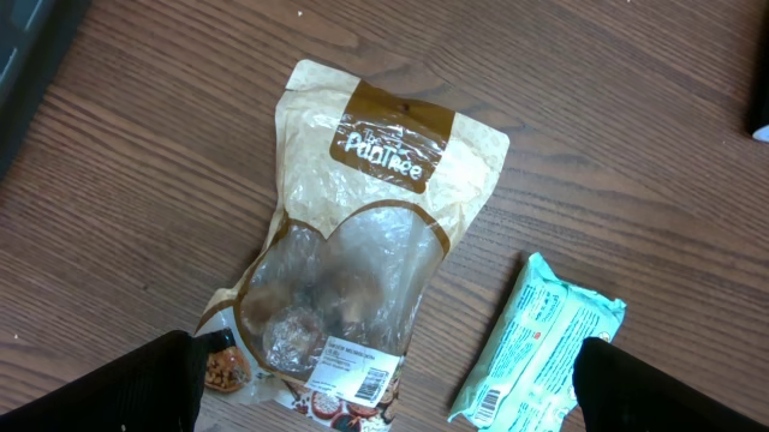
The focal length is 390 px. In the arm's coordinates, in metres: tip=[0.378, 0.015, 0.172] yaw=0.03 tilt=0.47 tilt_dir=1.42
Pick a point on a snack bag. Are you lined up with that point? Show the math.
Snack bag: at (391, 162)
Spot straight below the gripper: (362, 272)
Offset right in the image ≈ 0.018 m
Offset up in the image ≈ 0.070 m
Image right, in the arm's axes = (cos(yaw), sin(yaw)) = (cos(0.03), sin(0.03)) = (1.000, 0.030)
Image up, in the arm's axes = (-sin(yaw), cos(yaw)) = (-0.030, 1.000)
Move = offset right · image right + offset up · image up = 0.018 · (1.000, 0.030) + 0.070 · (-0.030, 1.000) = (0.016, 0.071) m
Goal = tip + move = (0.378, 0.015) + (0.016, 0.071) = (0.394, 0.086) m
Distance to move = √(0.016² + 0.071²) = 0.073 m
Lined up (within 0.02 m)? 0.073 ≥ 0.02, so no
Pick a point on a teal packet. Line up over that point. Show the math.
Teal packet: at (517, 397)
Spot straight below the gripper: (362, 272)
Offset right in the image ≈ 0.106 m
Offset up in the image ≈ -0.086 m
Image right, in the arm's axes = (cos(yaw), sin(yaw)) = (cos(0.03), sin(0.03)) = (1.000, 0.030)
Image up, in the arm's axes = (-sin(yaw), cos(yaw)) = (-0.030, 1.000)
Move = offset right · image right + offset up · image up = 0.106 · (1.000, 0.030) + (-0.086) · (-0.030, 1.000) = (0.109, -0.083) m
Goal = tip + move = (0.378, 0.015) + (0.109, -0.083) = (0.487, -0.068) m
Distance to move = √(0.109² + (-0.083)²) = 0.137 m
Lined up to begin with (within 0.02 m)? 0.137 ≥ 0.02, so no
